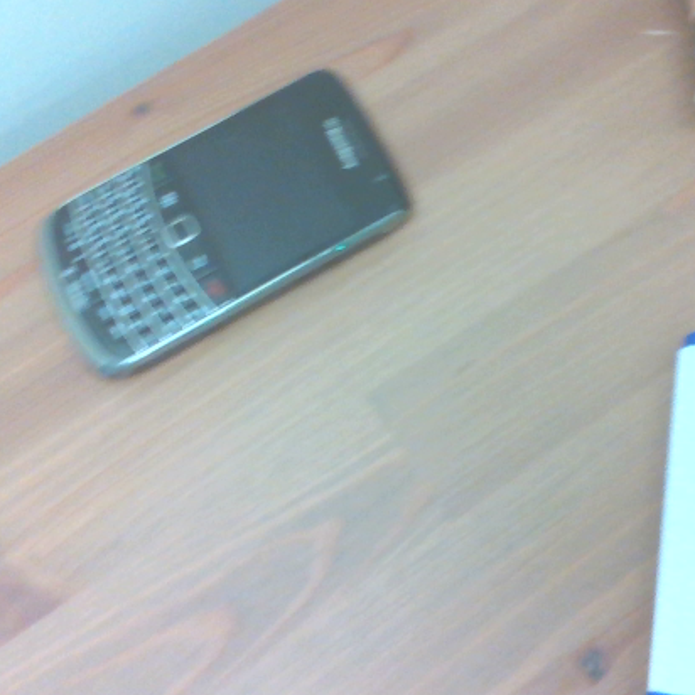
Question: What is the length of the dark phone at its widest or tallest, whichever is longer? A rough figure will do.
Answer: The actual length of the dark phone is close to 104 mm.

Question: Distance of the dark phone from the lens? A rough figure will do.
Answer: The range from the camera to the dark phone is 297 mm.

